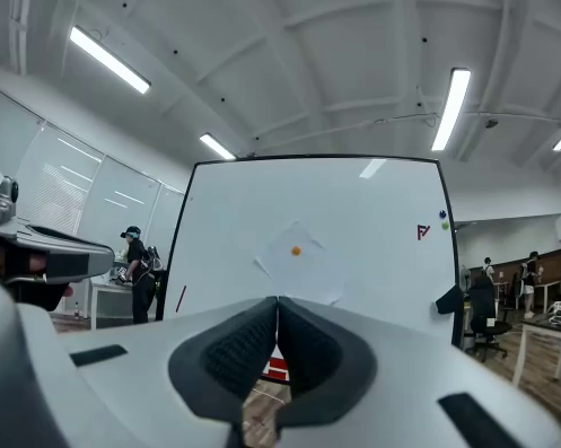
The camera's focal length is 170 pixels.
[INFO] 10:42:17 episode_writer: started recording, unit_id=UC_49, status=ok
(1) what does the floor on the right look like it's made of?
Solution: It looks like wood or wood-effect planks.
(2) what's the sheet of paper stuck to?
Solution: The paper is on the whiteboard.
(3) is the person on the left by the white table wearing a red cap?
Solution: No, the cap is dark.
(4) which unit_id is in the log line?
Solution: The unit_id is UC_49.
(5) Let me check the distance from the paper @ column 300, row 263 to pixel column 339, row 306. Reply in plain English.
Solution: Somewhere around 20 cm.
